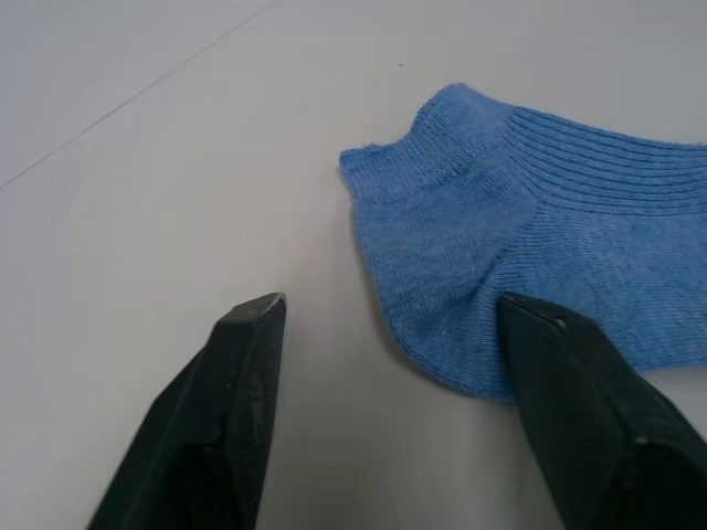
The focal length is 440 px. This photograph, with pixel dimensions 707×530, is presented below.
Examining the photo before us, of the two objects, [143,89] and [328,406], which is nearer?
[328,406]

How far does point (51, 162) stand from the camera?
0.140 m

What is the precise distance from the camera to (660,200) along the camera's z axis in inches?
4.30

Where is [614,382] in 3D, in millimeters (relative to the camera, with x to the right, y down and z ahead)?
(37, 17, 61)

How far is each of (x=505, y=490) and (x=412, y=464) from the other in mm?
20

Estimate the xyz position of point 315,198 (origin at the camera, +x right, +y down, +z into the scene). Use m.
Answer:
(-0.011, -0.019, 0.125)

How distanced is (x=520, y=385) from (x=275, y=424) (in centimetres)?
5.0

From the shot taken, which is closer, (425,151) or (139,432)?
(139,432)

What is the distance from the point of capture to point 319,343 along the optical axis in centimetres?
10.3

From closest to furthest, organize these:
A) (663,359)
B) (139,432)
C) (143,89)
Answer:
1. (139,432)
2. (663,359)
3. (143,89)

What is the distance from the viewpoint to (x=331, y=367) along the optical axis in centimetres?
10.0

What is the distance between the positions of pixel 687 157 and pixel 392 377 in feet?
0.311

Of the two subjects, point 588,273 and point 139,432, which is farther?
point 588,273

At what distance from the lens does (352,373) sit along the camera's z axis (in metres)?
0.100

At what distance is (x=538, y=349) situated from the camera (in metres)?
0.074

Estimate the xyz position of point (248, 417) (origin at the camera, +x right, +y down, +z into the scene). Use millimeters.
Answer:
(-16, 24, 66)

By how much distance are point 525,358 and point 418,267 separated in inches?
1.12

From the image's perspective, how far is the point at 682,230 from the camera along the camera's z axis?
106mm

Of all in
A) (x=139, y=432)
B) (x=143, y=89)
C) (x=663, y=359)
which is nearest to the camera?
(x=139, y=432)

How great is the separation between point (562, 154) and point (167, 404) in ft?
0.346

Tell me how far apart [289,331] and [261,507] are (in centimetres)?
3.9

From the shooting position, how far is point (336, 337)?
0.105 metres

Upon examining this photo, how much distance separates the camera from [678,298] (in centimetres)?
9.4
